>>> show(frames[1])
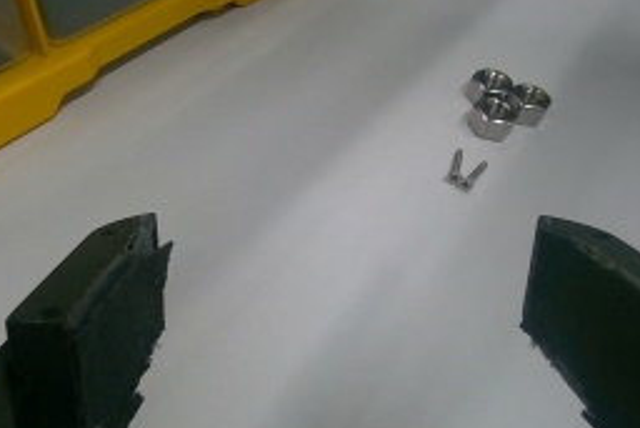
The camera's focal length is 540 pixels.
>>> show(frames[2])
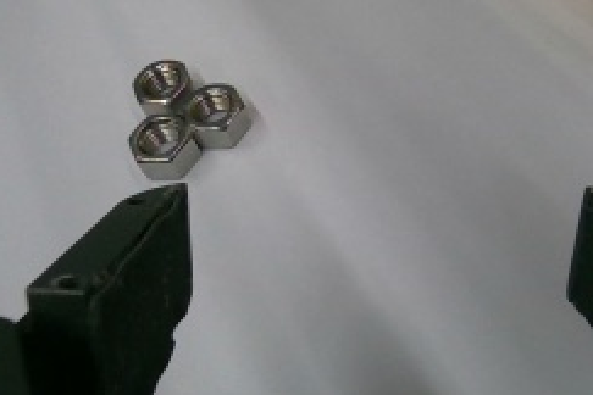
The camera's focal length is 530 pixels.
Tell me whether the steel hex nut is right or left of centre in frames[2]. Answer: left
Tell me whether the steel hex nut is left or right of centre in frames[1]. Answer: right
